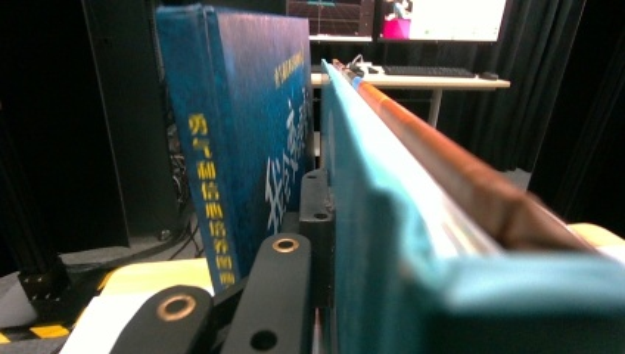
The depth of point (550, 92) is 7 feet.
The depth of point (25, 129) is 3 feet.
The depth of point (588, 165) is 4 feet.
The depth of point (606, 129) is 4 feet.
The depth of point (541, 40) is 7 feet.
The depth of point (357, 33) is 5 feet.
